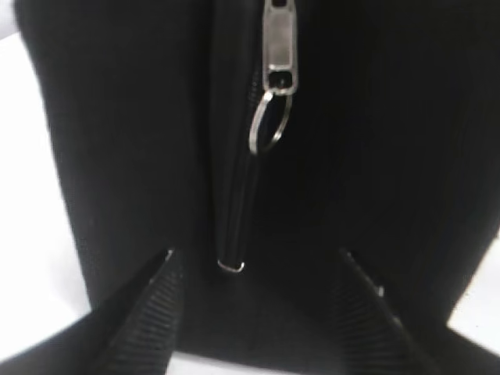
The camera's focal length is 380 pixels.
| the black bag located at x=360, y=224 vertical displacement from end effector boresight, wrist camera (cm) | 1.9 up |
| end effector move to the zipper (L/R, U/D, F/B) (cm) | 0.4 to the right / 6.5 up / 0.1 back |
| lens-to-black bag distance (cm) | 12.0 |
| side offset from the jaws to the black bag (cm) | 3.2 to the right |
